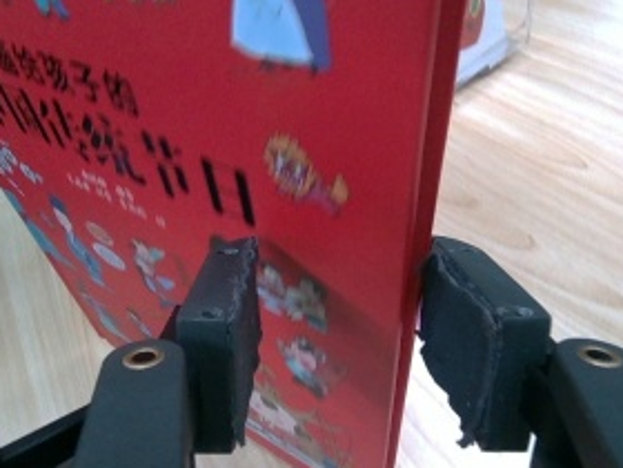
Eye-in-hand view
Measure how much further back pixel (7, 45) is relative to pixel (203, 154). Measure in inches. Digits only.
1.6
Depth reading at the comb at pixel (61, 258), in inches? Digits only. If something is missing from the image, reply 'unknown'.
unknown
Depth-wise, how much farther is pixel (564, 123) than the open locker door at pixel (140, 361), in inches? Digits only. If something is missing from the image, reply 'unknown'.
unknown
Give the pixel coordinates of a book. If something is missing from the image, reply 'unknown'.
(199, 148)
